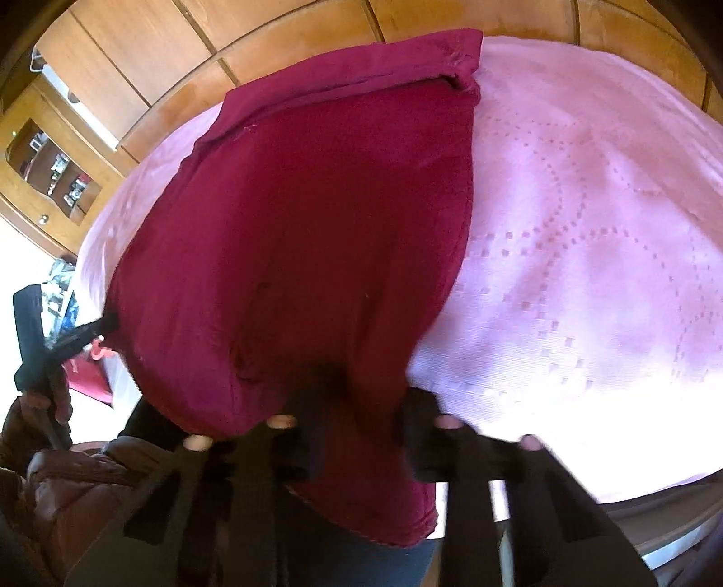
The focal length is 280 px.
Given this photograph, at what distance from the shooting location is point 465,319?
10.8 centimetres

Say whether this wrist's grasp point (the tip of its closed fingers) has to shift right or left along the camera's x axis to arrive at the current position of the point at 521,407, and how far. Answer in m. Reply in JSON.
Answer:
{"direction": "right", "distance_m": 0.060}

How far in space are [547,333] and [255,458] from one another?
0.367ft

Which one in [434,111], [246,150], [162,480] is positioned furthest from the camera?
[246,150]

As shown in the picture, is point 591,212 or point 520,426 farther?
point 591,212

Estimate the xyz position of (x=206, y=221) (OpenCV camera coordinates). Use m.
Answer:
(-0.108, -0.057, 0.166)

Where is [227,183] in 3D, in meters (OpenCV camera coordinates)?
(-0.099, -0.090, 0.175)

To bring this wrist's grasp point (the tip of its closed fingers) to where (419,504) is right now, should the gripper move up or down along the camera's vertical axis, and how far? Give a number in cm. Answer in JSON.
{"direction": "down", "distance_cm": 3.9}

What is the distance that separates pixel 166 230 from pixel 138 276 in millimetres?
46

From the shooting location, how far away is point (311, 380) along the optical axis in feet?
0.368

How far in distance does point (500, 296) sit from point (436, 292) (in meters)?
0.030

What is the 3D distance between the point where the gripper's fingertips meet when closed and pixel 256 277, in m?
0.075

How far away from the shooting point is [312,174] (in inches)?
5.91

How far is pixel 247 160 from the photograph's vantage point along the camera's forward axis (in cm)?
17.7

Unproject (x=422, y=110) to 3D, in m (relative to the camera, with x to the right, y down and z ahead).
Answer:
(0.040, -0.127, 0.147)

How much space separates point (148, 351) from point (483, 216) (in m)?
0.217

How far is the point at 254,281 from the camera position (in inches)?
5.36

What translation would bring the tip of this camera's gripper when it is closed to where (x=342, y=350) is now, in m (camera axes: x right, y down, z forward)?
(-0.009, -0.017, -0.016)

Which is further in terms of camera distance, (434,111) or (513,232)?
(434,111)

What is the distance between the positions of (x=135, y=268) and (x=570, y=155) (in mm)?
352

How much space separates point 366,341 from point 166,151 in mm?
703

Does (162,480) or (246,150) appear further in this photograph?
(246,150)

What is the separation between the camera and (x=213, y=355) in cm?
12.7

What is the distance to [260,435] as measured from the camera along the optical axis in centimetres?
6.6

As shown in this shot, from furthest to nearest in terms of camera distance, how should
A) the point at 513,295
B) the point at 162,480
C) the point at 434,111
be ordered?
1. the point at 434,111
2. the point at 513,295
3. the point at 162,480

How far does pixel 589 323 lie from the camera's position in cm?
8.9

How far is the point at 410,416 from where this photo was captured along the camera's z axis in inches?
3.06
